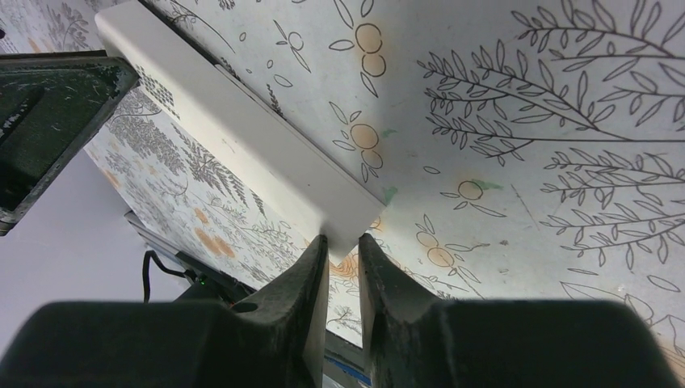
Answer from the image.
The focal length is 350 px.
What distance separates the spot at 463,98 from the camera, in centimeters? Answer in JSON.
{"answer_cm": 9.8}
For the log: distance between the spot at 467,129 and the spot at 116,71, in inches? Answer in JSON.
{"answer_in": 5.9}
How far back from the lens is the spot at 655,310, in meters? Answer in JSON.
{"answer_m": 0.102}
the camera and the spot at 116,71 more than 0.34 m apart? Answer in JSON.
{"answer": false}
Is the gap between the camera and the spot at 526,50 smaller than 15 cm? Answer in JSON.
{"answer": true}
